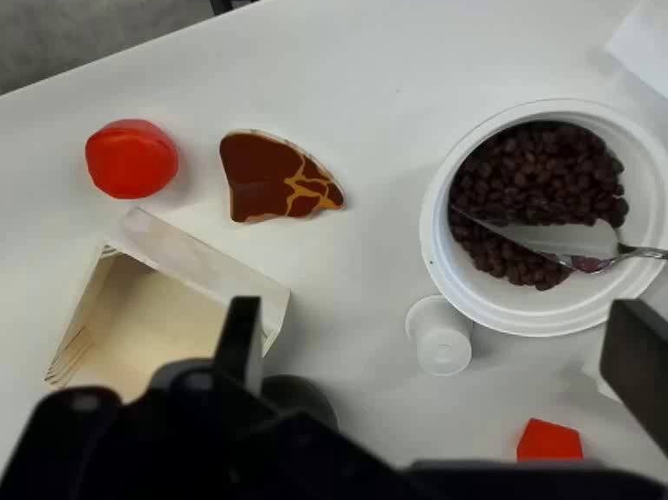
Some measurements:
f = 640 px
which nearer the spot at (529,114) vs the spot at (502,219):
spot at (529,114)
range to the spot at (375,191) (mm):
455
the spot at (37,132) z distance from camera (mm):
456
est. distance the spot at (529,114) to the spot at (502,219) (mm):
88
the spot at (321,40) distance from lens (mm):
418
